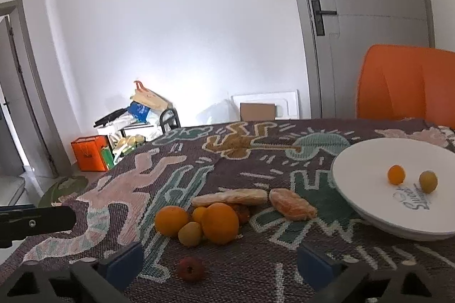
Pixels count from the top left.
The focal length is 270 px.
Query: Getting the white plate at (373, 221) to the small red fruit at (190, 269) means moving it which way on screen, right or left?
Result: left
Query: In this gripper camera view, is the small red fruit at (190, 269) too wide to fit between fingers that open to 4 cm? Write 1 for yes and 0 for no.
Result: 0
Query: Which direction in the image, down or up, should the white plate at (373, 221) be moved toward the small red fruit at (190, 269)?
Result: down
